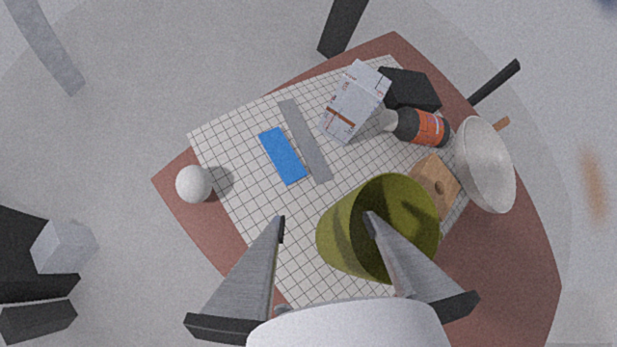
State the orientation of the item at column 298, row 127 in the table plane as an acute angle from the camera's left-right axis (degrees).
Roughly 64 deg.
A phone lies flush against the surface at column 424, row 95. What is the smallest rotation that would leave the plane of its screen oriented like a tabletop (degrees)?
Roughly 0 deg.
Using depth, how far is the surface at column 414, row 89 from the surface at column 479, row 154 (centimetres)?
Roughly 20 centimeters.
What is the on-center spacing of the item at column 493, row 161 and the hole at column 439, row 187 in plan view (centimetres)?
Roughly 16 centimeters.
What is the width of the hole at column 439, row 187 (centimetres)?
Roughly 2 centimeters.
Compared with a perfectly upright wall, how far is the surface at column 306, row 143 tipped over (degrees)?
Roughly 90 deg.
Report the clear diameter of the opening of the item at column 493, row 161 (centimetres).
Roughly 17 centimeters.
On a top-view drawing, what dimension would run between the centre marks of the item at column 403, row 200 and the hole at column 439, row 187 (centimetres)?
Roughly 13 centimeters.
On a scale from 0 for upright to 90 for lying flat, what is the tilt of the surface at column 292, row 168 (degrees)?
Roughly 90 deg.
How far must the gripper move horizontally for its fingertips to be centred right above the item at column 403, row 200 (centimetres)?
Roughly 7 centimeters.
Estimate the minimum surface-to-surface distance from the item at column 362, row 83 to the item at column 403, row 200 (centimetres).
Roughly 7 centimeters.
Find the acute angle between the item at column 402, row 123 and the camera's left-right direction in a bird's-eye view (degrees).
Roughly 1 deg.
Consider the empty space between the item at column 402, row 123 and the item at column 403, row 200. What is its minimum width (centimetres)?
Roughly 10 centimeters.
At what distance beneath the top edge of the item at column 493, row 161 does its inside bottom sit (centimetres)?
Roughly 5 centimeters.
